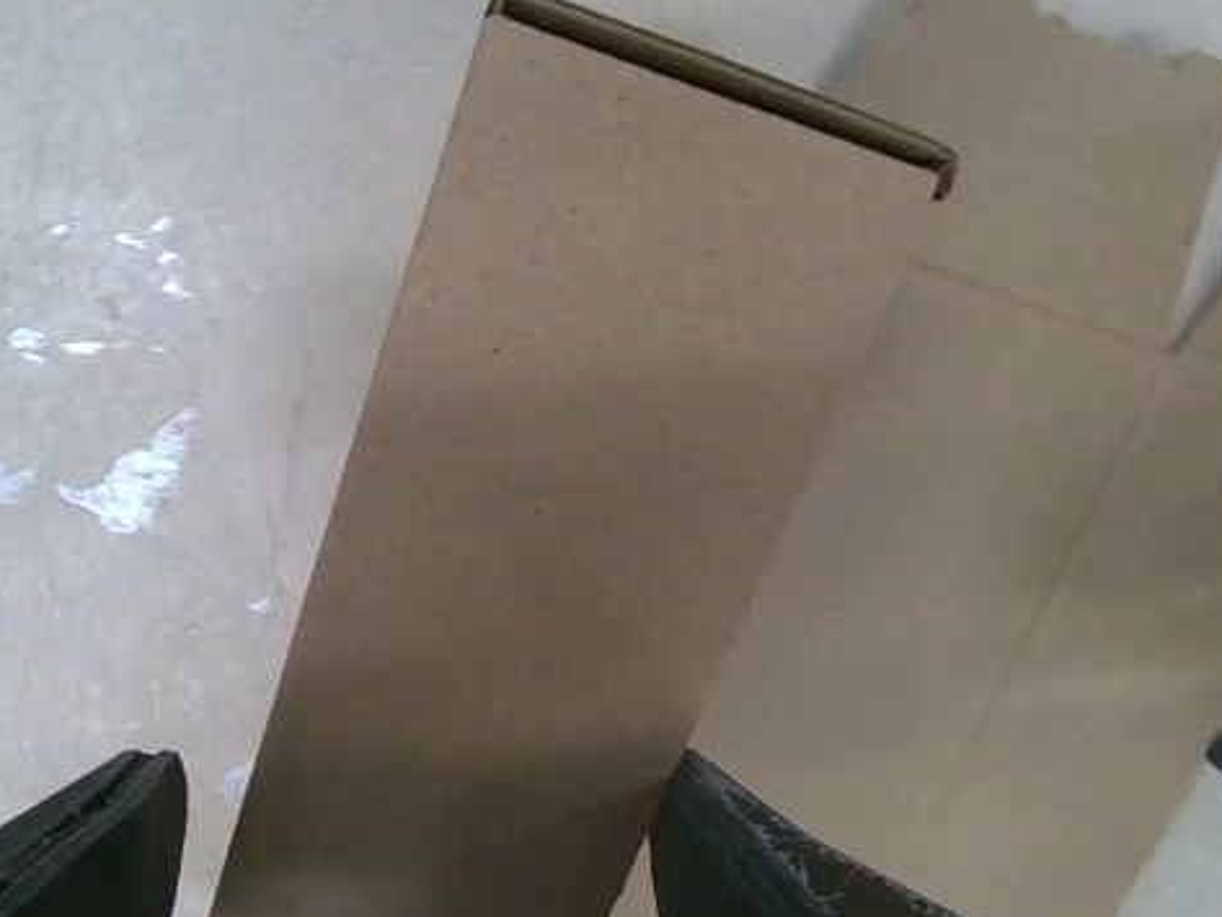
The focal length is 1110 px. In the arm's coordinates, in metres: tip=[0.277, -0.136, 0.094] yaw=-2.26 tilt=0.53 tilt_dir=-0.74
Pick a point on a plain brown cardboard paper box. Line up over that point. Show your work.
Plain brown cardboard paper box: at (675, 213)
Where the gripper would land: (410, 774)
Error right in the picture ≈ 0.027 m
Error up in the picture ≈ 0.071 m
Picture right, in the arm's axes = (cos(yaw), sin(yaw)) = (cos(-2.26), sin(-2.26)) = (-0.636, -0.772)
Picture up, in the arm's axes = (-sin(yaw), cos(yaw)) = (0.772, -0.636)
Move = error right · picture right + error up · picture up = 0.027 · (-0.636, -0.772) + 0.071 · (0.772, -0.636) = (0.038, -0.066) m
Target = tip + move = (0.277, -0.136) + (0.038, -0.066) = (0.315, -0.202) m
Distance to move = √(0.038² + (-0.066)²) = 0.076 m
Already lined up (within 0.02 m)? 0.076 ≥ 0.02, so no
